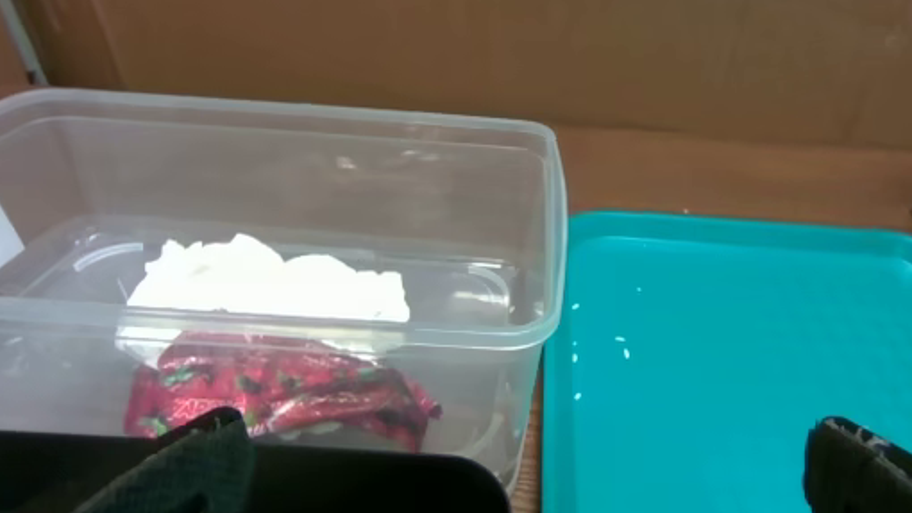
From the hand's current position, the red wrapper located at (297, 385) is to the left.
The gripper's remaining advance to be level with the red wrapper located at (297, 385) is 11.8 cm.
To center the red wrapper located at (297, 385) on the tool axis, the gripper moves 9.7 cm to the left and 9.1 cm down.
